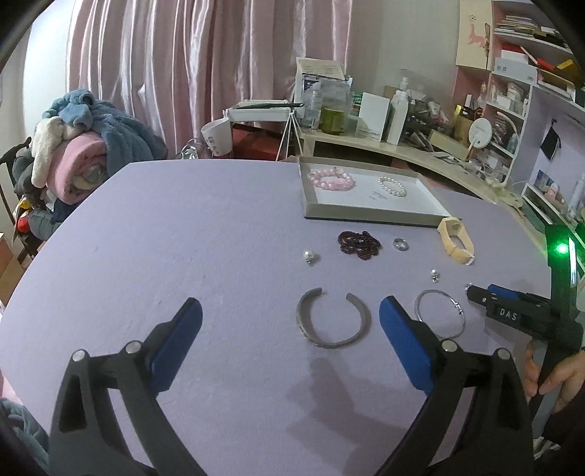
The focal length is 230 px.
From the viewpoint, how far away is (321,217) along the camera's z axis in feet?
1.05

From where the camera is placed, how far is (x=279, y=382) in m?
0.15

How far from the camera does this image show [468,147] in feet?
2.68

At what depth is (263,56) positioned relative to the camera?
75.7cm

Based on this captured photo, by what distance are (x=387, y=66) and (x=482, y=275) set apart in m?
1.12

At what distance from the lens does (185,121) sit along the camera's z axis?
925 millimetres

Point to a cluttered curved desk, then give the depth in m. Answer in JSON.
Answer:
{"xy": [402, 147], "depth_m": 0.819}

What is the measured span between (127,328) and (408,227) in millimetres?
410

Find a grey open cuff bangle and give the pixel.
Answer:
(331, 322)

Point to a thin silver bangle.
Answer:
(441, 313)

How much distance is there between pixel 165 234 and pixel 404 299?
316mm

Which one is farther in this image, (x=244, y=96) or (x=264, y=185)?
(x=244, y=96)

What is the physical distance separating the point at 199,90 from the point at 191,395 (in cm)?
111.1

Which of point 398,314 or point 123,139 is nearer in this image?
point 398,314

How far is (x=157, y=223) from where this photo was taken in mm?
292

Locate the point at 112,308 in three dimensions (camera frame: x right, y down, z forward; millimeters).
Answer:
(-197, 75, 179)

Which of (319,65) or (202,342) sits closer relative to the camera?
(202,342)

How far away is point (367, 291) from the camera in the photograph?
233 mm

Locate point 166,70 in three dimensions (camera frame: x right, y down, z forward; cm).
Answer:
(-60.1, -81.2, 72.7)

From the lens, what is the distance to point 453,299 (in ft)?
0.73
